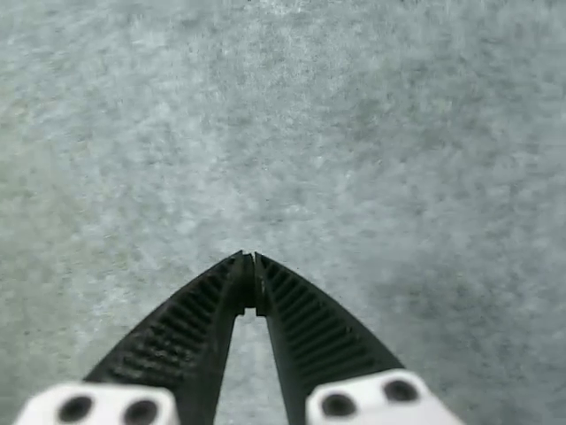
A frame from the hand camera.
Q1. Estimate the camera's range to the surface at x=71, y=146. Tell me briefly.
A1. About 8.2 inches from the camera.

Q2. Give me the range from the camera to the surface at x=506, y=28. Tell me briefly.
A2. About 7.5 inches.

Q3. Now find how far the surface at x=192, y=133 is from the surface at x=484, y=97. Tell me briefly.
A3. Around 5.7 inches.

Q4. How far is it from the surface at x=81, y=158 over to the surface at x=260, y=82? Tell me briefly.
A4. Just about 3.9 inches.

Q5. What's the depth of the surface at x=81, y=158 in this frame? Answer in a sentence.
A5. Its depth is about 8.2 inches.

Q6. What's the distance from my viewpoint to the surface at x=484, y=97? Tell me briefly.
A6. 7.6 inches, roughly.

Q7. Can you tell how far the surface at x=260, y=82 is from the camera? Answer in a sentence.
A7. The depth is 7.9 inches.

